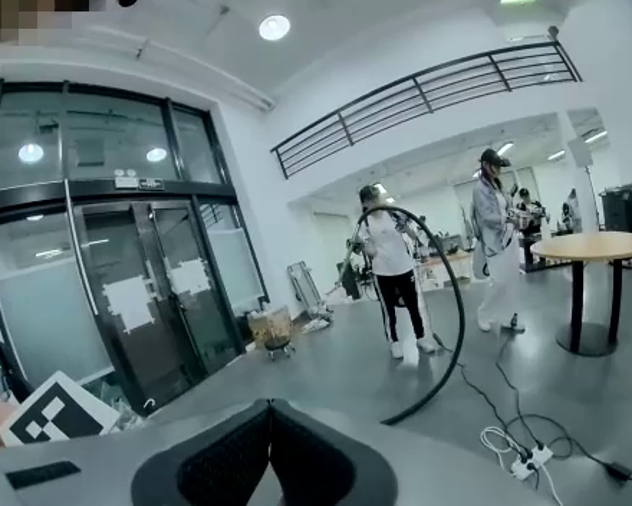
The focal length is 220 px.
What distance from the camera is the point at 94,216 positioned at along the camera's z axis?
62.02 inches

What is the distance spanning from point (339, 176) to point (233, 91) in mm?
2648

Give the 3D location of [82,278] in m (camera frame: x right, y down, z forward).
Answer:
(-2.164, 0.137, 1.321)

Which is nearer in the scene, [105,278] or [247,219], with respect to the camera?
[105,278]

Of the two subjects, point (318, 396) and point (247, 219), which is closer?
point (318, 396)

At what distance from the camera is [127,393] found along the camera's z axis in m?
1.34

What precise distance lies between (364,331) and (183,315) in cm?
229.3

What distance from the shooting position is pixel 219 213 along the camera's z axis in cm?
326.4

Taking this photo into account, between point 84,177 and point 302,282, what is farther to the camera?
point 302,282

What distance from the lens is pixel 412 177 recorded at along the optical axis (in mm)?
5771

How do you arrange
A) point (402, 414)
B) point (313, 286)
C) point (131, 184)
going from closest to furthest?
point (402, 414) < point (131, 184) < point (313, 286)

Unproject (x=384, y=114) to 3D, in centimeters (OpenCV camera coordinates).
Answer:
(125.4, -244.1, 365.1)

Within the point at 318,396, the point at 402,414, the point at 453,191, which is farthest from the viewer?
the point at 453,191

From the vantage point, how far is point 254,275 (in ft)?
11.70

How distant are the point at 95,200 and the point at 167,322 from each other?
1.62 m

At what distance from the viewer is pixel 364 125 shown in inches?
149.85

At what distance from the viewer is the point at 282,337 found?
2.68m

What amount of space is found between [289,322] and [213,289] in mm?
1294

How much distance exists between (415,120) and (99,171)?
4615 millimetres

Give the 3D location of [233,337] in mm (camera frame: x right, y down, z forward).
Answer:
(-1146, 1177, 2742)

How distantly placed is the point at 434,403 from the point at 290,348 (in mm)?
1804

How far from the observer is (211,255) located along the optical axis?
2801 mm

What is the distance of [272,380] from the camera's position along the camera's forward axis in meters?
1.92
